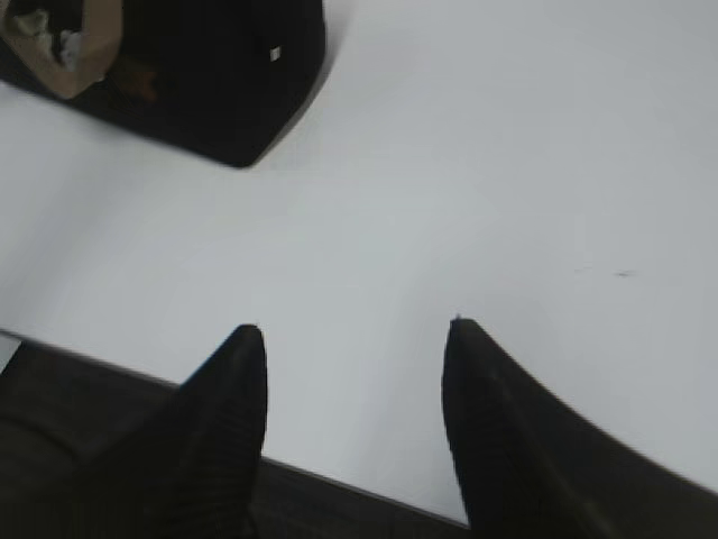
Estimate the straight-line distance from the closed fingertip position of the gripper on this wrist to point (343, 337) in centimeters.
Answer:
25.3

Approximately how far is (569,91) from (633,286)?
0.198 m

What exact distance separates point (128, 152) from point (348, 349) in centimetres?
26.0

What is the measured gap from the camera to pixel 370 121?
0.480m

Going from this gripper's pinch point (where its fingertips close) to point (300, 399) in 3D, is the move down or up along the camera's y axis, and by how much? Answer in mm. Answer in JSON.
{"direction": "down", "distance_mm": 70}

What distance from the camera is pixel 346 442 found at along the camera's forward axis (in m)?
0.334

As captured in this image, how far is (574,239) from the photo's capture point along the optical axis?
409mm

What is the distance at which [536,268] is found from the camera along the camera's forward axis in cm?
39.6

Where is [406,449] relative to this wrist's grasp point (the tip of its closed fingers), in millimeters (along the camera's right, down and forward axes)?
(28, 95, 210)

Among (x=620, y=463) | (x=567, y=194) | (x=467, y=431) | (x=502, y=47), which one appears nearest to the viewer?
(x=620, y=463)

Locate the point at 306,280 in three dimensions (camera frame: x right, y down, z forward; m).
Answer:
(-0.039, 0.022, 0.396)

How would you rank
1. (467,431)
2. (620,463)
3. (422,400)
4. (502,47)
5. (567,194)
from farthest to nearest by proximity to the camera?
1. (502,47)
2. (567,194)
3. (422,400)
4. (467,431)
5. (620,463)

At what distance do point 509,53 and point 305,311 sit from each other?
0.323 metres

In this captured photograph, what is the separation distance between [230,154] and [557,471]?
0.415 metres

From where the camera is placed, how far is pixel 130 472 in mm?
68

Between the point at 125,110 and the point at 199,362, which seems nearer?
the point at 199,362

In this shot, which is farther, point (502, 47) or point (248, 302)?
point (502, 47)

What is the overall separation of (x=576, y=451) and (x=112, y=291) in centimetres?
38.3

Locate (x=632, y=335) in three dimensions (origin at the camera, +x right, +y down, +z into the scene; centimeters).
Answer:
(17.9, 5.7, 36.7)

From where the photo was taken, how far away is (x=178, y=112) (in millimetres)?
423

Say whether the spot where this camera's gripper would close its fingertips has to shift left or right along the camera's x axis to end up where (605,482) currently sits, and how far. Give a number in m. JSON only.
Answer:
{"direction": "right", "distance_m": 0.030}

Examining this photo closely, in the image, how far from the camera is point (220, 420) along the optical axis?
0.276ft

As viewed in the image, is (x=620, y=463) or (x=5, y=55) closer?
(x=620, y=463)

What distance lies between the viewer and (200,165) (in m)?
0.457

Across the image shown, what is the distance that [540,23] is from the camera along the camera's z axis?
21.54 inches

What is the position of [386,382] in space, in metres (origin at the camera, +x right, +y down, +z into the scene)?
(0.016, 0.086, 0.354)

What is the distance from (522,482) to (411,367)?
0.288 metres
